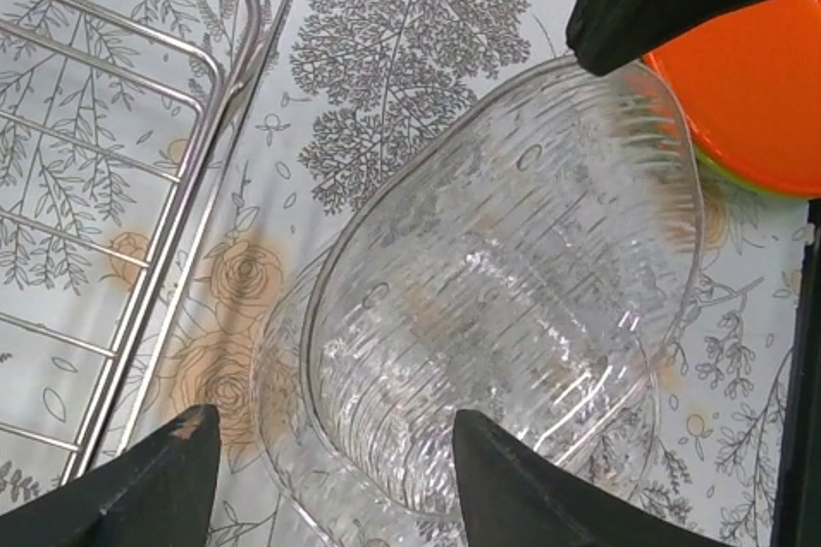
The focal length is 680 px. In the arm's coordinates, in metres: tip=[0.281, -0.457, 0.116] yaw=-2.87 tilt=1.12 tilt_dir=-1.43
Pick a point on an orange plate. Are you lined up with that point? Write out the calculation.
Orange plate: at (785, 85)
Spot straight below the gripper: (271, 450)
Offset right in the image: about 0.235 m
Offset up in the image: about 0.173 m
Image right, in the arm's axes = (cos(yaw), sin(yaw)) = (cos(-2.87), sin(-2.87)) = (-0.963, -0.268)
Image up, in the arm's axes = (-sin(yaw), cos(yaw)) = (0.268, -0.963)
Move = offset right * image right + offset up * image up = 0.235 * (-0.963, -0.268) + 0.173 * (0.268, -0.963) = (-0.180, -0.230) m
New position = tip + move = (0.281, -0.457) + (-0.180, -0.230) = (0.101, -0.687) m
Length of the move = sqrt((-0.180)^2 + (-0.230)^2) = 0.292 m
Lined up (within 0.02 m)? 0.292 >= 0.02, so no
